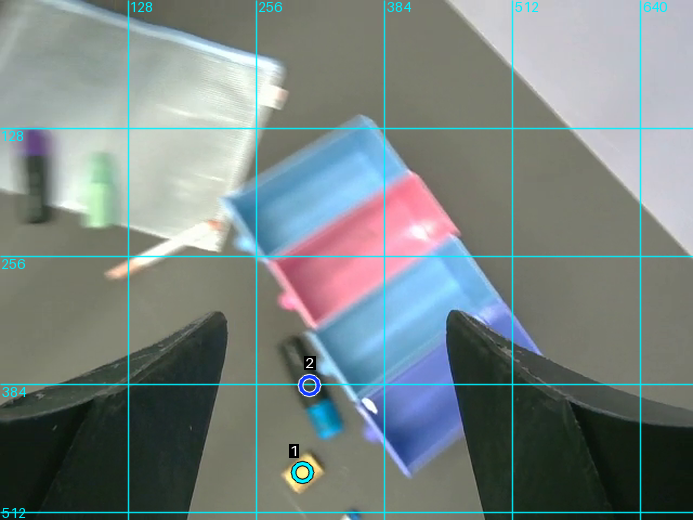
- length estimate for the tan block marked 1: 0.038 meters
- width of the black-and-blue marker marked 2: 0.027 meters
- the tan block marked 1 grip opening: 0.027 meters
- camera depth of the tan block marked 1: 0.421 meters
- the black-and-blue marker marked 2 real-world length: 0.108 meters
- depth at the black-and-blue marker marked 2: 0.436 meters
